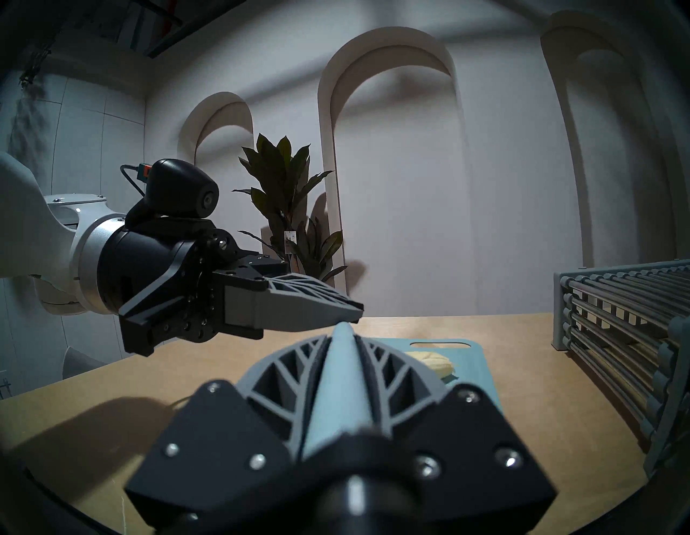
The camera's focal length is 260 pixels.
> How far is point (x=317, y=213) from where the picture was taken? Answer in feet. Answer in a sentence.
Relative to the camera, point (x=317, y=213) sits at a depth of 5.1 ft.
> i need the depth for point (x=193, y=52)
Answer in feet. Answer in a sentence.
Relative to the camera, point (x=193, y=52) sits at a depth of 6.1 ft.
> Estimate how far from the lens point (x=216, y=358) is. Answer in feet. Answer in a sentence.
From where the picture was taken, point (x=216, y=358) is about 1.2 ft away.
> From this vantage point, how far off is point (x=479, y=45)? Answer in feet. Answer in a sentence.
Point (x=479, y=45) lies at roughly 3.8 ft from the camera.
> Point (x=163, y=67) — depth? Answer in feet. Answer in a sentence.
The picture puts point (x=163, y=67) at a depth of 6.6 ft.
> Taking 3 ft as the threshold, is point (x=114, y=326) beyond it from the camera?
yes
> In three-dimensional space, how far apart are point (x=479, y=45) and point (x=163, y=67)? Answer in feet. Answer in a sentence.
In the real scene, point (x=479, y=45) and point (x=163, y=67) are separated by 8.6 ft, point to point.
